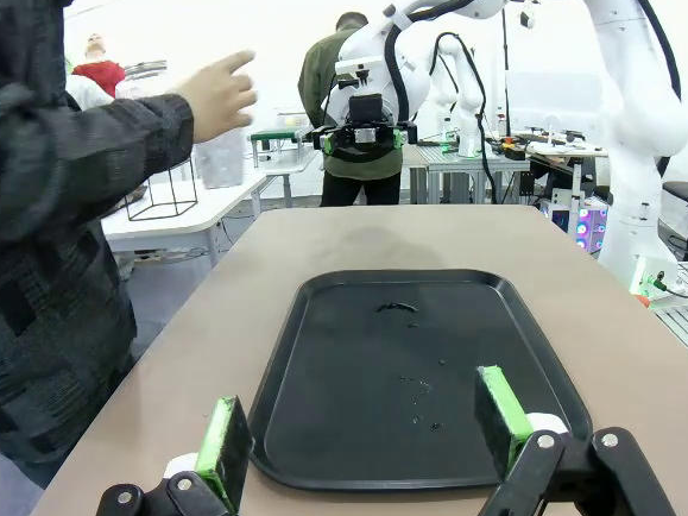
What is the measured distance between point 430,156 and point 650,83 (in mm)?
1797

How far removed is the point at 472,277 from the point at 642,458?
47.3 cm

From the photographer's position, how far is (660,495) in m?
0.066

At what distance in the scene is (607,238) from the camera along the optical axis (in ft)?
2.439

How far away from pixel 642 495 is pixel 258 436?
28.5 cm

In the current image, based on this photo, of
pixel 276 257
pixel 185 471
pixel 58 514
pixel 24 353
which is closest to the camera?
pixel 185 471

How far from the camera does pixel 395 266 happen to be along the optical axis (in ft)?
1.977

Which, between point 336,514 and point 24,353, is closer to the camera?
point 336,514

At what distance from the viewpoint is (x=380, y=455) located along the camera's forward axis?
291mm

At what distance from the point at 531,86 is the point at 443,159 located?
73.3 centimetres

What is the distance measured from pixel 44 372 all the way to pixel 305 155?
8.078 ft

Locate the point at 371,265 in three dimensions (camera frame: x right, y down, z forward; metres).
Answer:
(0.039, 0.011, 0.612)

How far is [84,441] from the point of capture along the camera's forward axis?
0.299m

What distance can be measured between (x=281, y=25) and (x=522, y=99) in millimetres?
1969

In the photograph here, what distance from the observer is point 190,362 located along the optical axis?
0.413 metres

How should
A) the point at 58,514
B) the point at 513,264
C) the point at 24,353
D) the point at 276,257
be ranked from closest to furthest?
the point at 58,514
the point at 24,353
the point at 513,264
the point at 276,257

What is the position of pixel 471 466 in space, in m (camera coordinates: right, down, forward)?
(0.090, 0.148, 0.273)

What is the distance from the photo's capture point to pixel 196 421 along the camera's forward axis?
330 millimetres

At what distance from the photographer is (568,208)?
242.0cm

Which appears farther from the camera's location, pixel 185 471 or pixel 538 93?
pixel 538 93

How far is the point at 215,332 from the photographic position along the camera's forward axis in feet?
1.526

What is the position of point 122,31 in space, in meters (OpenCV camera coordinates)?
(-2.004, -2.054, 3.170)

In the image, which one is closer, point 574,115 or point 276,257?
point 276,257
